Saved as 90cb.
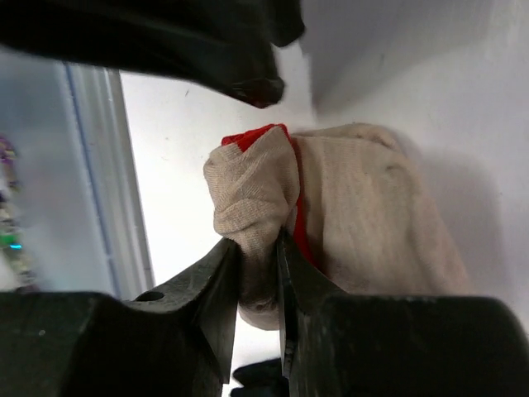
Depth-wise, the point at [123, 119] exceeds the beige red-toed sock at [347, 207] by 11.6 centimetres.
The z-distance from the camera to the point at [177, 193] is 21.9 centimetres.
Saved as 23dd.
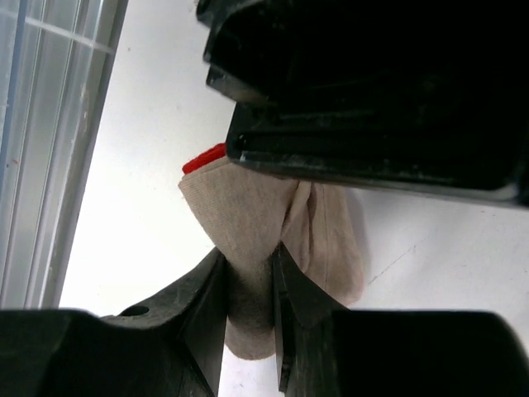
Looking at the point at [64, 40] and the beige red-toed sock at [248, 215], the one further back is the point at [64, 40].
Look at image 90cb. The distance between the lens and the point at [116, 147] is 25.9 centimetres.
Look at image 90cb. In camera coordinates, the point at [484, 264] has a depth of 10.7 centimetres.
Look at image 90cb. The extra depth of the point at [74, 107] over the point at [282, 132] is 15.2 centimetres.
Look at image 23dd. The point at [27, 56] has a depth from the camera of 21.5 centimetres.
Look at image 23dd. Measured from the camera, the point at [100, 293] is 23.6 centimetres away.
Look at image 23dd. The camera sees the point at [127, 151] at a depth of 20.2 centimetres.
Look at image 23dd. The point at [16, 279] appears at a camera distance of 27.0 centimetres.
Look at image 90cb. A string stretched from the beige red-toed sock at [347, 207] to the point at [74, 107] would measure 26.6 centimetres.
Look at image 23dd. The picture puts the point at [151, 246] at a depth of 20.9 centimetres.
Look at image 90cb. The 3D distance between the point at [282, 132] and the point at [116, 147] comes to 18.5 centimetres.
